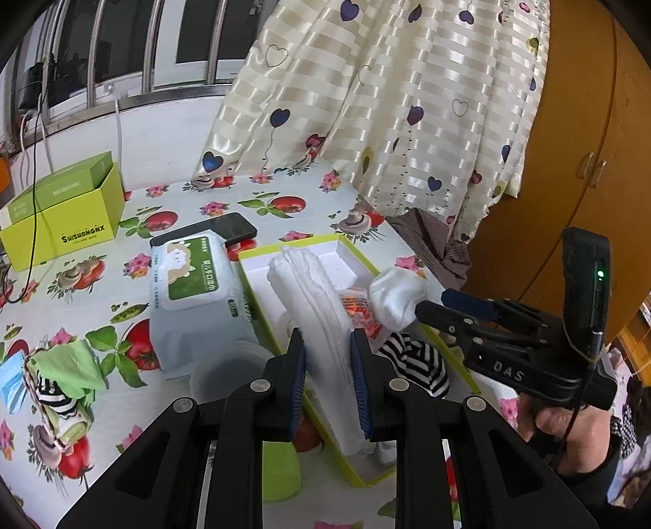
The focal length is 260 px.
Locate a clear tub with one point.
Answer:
(228, 371)

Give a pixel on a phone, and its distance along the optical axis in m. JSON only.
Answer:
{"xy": [235, 226], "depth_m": 0.384}

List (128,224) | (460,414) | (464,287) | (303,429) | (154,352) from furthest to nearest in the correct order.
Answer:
1. (464,287)
2. (128,224)
3. (154,352)
4. (303,429)
5. (460,414)

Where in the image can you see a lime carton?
(57, 213)

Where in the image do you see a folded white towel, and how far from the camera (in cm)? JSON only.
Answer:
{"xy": [315, 308], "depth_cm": 11.2}

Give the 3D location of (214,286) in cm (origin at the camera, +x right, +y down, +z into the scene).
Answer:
(-9.9, 1.9, 21.3)

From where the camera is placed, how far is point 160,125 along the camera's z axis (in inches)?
15.26

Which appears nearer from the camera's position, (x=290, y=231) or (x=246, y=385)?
(x=246, y=385)

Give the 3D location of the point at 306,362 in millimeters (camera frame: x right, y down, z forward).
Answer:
(-9, 45, 111)

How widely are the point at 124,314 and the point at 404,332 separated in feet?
1.067

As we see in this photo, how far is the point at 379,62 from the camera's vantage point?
0.455m

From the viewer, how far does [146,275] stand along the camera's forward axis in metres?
0.282

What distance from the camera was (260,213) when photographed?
1.458 feet

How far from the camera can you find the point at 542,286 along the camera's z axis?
0.671 metres

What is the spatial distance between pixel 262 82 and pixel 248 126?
9.9cm

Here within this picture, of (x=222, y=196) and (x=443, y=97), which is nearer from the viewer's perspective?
(x=222, y=196)

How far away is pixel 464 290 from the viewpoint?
992 mm

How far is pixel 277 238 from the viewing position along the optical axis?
395 mm

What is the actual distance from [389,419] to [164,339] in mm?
188

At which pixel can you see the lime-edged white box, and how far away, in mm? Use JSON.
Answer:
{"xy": [348, 252], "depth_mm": 360}

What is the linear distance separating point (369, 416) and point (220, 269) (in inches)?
7.95

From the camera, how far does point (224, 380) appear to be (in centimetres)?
16.1

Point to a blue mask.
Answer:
(10, 387)
